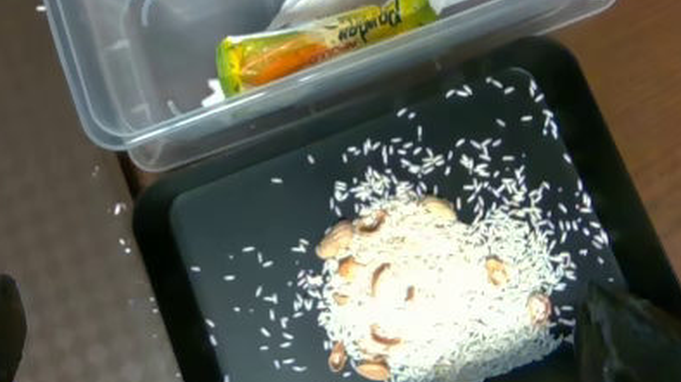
(1) How far forward along the approach axis does the green-and-yellow wrapper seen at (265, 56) sit relative to the gripper's fingertips? Use centimeters. Leave out the unit.
Solution: 24.4
(2) Teleop check — nudging the hand 38 centimetres forward, would it still be short of the black tray seen at (222, 210)?
Solution: Nope
(3) Is the black tray seen at (222, 210) leftward or rightward of the gripper?
Solution: left
(4) Is the green-and-yellow wrapper further left than the gripper is?
Solution: Yep
